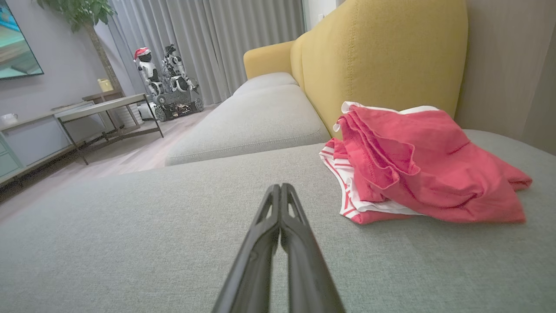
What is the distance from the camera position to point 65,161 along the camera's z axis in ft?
7.269

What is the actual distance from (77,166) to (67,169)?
81mm

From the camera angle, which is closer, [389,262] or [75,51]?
[389,262]

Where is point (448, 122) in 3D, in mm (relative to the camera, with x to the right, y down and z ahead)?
(209, -63, 258)

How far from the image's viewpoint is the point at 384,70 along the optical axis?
50.2cm

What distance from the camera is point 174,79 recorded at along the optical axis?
316.3 cm

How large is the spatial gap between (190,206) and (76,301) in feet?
0.522

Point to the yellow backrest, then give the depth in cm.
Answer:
(382, 56), 48.9 cm

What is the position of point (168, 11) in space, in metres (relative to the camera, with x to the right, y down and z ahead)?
(-1.647, -2.424, 3.119)

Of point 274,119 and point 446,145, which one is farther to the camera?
point 274,119

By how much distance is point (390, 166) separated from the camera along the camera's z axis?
0.624 ft

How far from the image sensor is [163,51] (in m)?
3.347

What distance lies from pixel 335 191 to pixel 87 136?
292.4 cm

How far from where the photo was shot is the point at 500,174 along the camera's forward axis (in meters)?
0.203

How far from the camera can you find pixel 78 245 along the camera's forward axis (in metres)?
0.290

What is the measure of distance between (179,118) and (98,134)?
0.989 meters

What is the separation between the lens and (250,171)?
1.262ft

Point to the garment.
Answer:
(425, 173)

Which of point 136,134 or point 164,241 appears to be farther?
point 136,134
